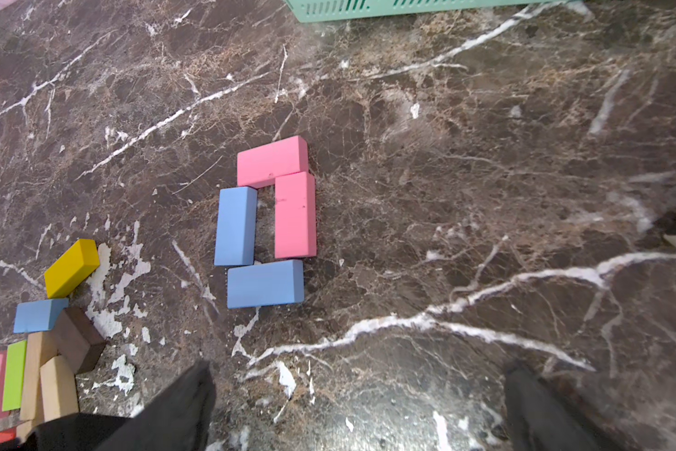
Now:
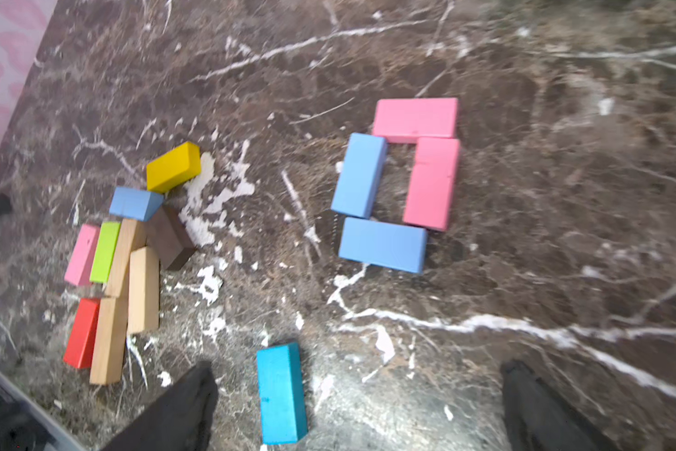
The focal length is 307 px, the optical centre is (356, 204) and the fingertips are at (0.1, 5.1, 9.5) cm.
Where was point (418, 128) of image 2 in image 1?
[272, 170]
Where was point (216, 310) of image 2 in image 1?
[134, 397]
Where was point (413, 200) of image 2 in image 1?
[280, 236]
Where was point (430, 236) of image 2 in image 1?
[305, 264]
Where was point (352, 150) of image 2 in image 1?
[222, 205]
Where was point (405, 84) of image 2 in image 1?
[262, 132]
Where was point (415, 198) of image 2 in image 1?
[281, 234]
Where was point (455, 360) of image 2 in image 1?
[345, 372]
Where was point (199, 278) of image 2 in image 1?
[114, 371]
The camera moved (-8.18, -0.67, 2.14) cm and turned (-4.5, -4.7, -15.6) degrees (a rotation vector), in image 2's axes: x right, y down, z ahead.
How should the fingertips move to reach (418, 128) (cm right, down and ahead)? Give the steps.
In image 1: (272, 170)
Lens distortion: small
With the camera's turn undone = (272, 170) rotated by (4.5, 4.7, 15.6) degrees = (313, 128)
Disparity in x = 313 - 418 = -105 px
Pixels from centre = 313 - 356 = -43 px
Depth = (focal length * move right - pixels from centre * move ahead) / disparity = (307 * (-8.18) - (-43) * 2.14) / (-105) = (-2511.26 - (-92.02)) / (-105) = -2419.24 / (-105) = 23.0 cm
Right of the camera ≈ 4.6 cm
Down from the camera ≈ -5.3 cm
From the fingertips = (right, down, depth) - fingertips = (4.6, -5.3, 23.0) - (0.1, 5.1, 9.5) = (4.5, -10.4, 13.5) cm
Would the fingertips close on that exact spot? no
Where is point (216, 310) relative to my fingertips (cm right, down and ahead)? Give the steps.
In image 1: (134, 397)
Lens distortion: small
With the camera's turn undone = (134, 397) rotated by (4.5, 4.7, 15.6) degrees = (141, 299)
Disparity in x = 141 - 216 = -75 px
Pixels from centre = 141 - 356 = -215 px
Depth = (focal length * move right - pixels from centre * move ahead) / disparity = (307 * (-8.18) - (-215) * 2.14) / (-75) = (-2511.26 - (-460.1)) / (-75) = -2051.16 / (-75) = 27.3 cm
Right of the camera ≈ -12.5 cm
Down from the camera ≈ 8.8 cm
From the fingertips = (right, down, depth) - fingertips = (-12.5, 8.8, 27.3) - (0.1, 5.1, 9.5) = (-12.6, 3.7, 17.8) cm
Would the fingertips close on that exact spot? no
